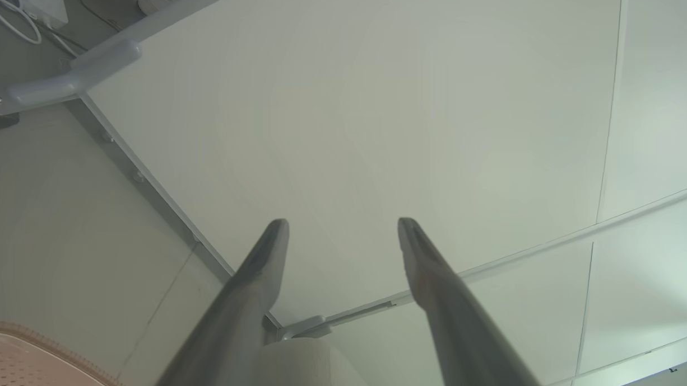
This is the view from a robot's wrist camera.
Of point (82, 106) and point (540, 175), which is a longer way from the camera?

point (540, 175)

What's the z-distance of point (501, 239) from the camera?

86.8 cm

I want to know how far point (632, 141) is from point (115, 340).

129.1 cm

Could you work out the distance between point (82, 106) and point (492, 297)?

133.5 cm

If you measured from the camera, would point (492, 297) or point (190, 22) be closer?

point (190, 22)

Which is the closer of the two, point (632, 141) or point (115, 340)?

point (115, 340)

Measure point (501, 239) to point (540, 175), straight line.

23.7 cm

